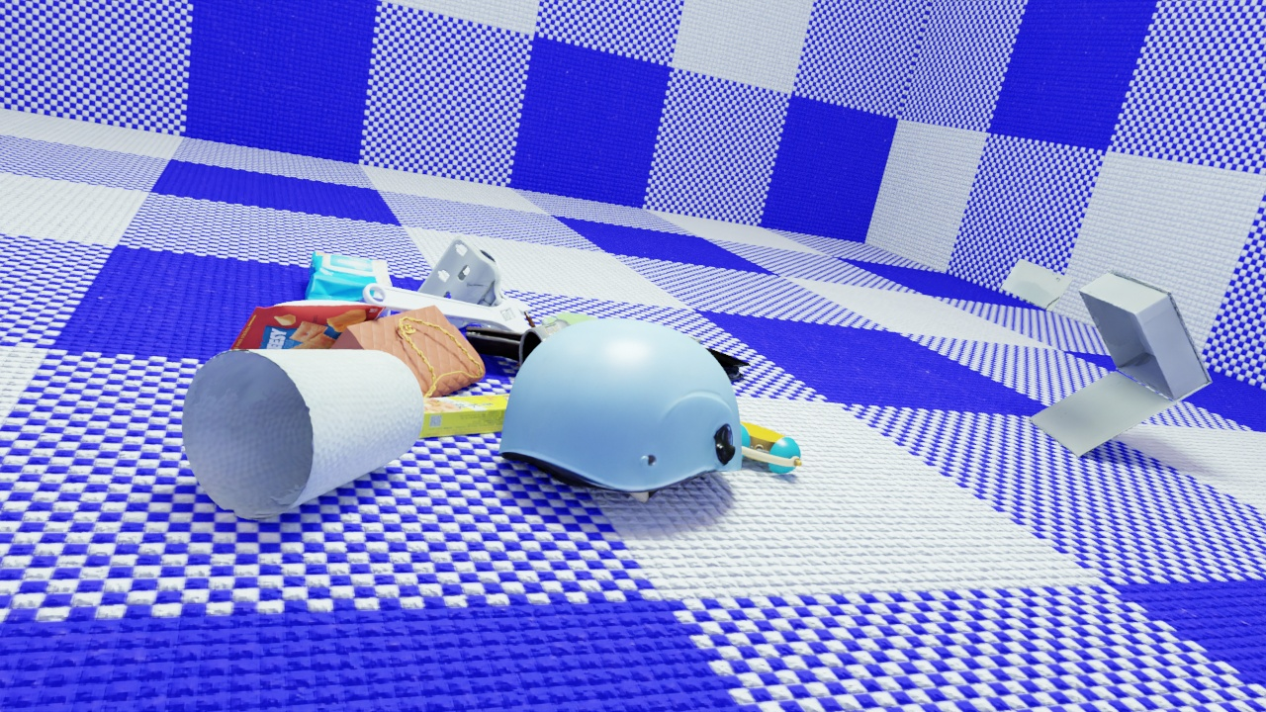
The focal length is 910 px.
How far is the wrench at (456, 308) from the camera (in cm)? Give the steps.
Opposite edges: (363, 299), (526, 317)
Physical size parallel to the image plane ≈ 21.4 cm
Apparent size = √((526 - 363)² + (317 - 299)²) = 164 px
Distance from the camera = focal length × physical size / apparent size = 910 × 21.4 / 164 = 118.7 cm
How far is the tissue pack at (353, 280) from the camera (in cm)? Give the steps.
Opposite edges: (309, 274), (390, 285)
Physical size parallel to the image plane ≈ 11.9 cm
Apparent size = √((390 - 309)² + (285 - 274)²) = 82 px
Distance from the camera = focal length × physical size / apparent size = 910 × 11.9 / 82 = 132.1 cm
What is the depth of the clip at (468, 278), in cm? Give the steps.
Opposite edges: (445, 249), (503, 302)
Physical size parallel to the image plane ≈ 11.3 cm
Apparent size = √((503 - 445)² + (302 - 249)²) = 79 px
Distance from the camera = focal length × physical size / apparent size = 910 × 11.3 / 79 = 130.2 cm
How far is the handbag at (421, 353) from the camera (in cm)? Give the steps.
Opposite edges: (363, 322), (478, 380)
Physical size parallel to the image plane ≈ 14.8 cm
Apparent size = √((478 - 363)² + (380 - 322)²) = 129 px
Distance from the camera = focal length × physical size / apparent size = 910 × 14.8 / 129 = 104.4 cm
